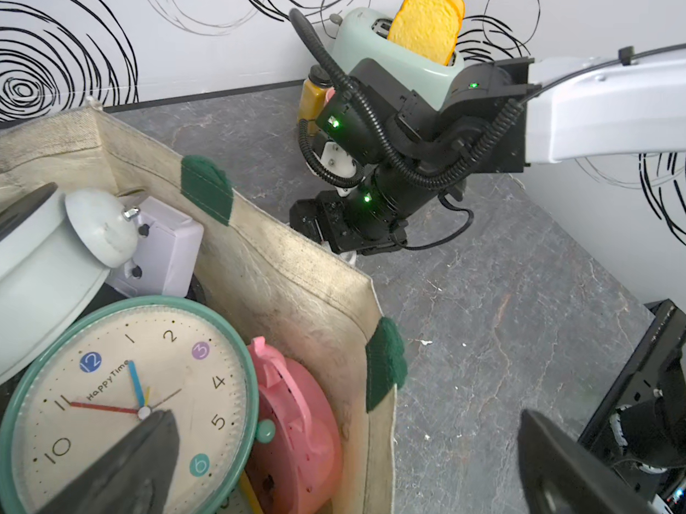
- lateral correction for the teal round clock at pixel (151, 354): left
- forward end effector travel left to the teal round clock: 99 mm
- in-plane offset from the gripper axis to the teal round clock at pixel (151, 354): left 117 mm, down 81 mm
